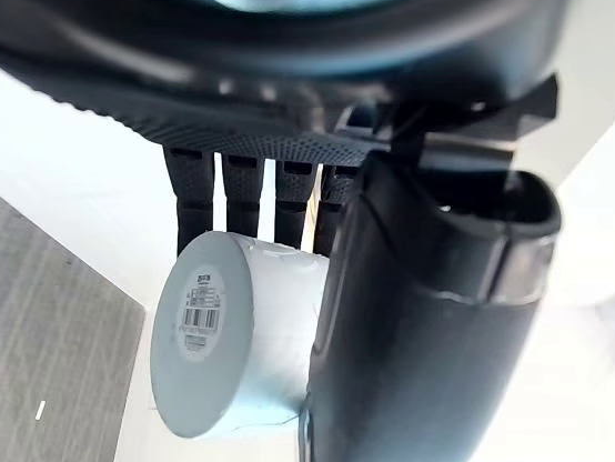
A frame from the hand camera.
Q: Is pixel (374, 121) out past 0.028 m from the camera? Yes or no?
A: yes
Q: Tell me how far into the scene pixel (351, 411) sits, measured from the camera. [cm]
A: roughly 6.1 cm
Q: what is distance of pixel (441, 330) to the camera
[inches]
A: roughly 2.0 in
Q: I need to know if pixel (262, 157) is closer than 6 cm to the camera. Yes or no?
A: no
